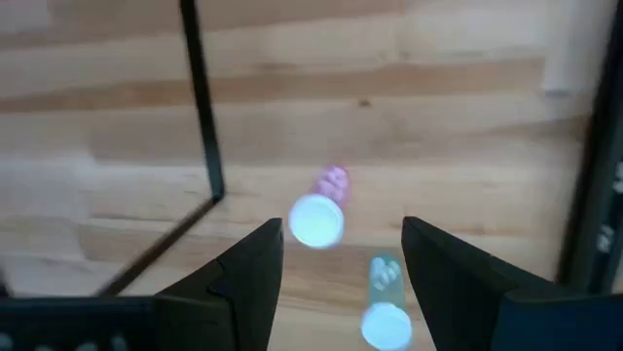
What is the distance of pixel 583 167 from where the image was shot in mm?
181

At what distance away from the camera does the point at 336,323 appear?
0.264 m

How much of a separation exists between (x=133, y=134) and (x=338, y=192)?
164mm

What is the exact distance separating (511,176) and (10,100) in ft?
1.217

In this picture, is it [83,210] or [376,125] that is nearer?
[376,125]

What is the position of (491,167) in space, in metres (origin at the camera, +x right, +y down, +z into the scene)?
(0.105, -0.006, 0.192)

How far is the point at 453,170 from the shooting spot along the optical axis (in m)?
0.197

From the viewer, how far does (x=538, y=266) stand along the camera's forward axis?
20.7 cm

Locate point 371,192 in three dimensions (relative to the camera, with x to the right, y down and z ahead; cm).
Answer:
(3.6, 1.1, 21.4)

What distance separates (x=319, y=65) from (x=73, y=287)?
318 millimetres

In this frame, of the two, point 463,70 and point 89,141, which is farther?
point 89,141

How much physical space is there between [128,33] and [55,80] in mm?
79

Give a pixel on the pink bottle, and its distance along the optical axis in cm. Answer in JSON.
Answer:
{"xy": [321, 209], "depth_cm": 15.4}

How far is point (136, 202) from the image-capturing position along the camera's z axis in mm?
258

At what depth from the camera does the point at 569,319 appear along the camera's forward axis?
0.145 ft

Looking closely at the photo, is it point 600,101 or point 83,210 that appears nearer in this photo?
point 600,101

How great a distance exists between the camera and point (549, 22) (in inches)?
6.37

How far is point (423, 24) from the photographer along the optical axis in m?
0.172
